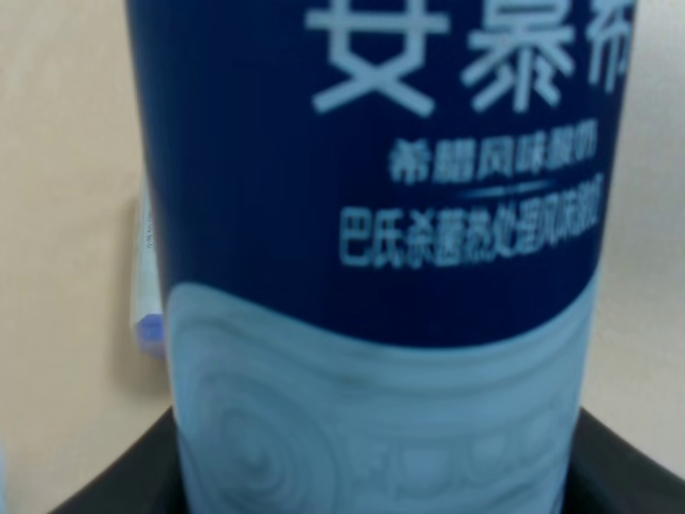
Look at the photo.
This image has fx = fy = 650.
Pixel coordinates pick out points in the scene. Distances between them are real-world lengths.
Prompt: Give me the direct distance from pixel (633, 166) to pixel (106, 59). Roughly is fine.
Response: 35 centimeters

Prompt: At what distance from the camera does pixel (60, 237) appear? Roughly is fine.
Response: 40 centimeters

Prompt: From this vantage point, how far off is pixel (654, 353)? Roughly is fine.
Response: 36 centimeters

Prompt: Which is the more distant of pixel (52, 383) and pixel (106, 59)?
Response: pixel (106, 59)

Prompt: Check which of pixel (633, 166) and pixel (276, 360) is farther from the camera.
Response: pixel (633, 166)

